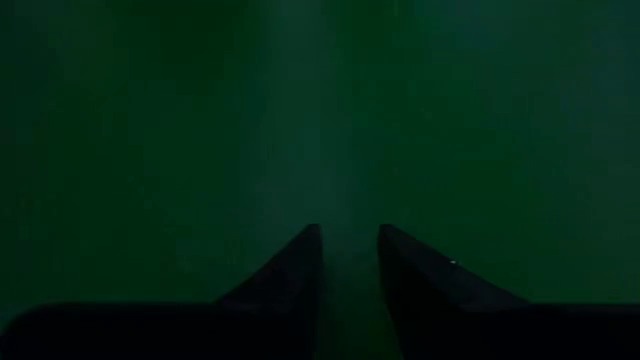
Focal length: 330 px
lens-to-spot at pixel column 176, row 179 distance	13 centimeters.
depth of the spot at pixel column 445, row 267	7 centimeters.
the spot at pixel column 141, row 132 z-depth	14 centimeters.
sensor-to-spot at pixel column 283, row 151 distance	14 centimeters.
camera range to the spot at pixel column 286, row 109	14 centimeters.
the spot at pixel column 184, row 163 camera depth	14 centimeters.
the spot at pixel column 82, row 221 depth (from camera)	13 centimeters.
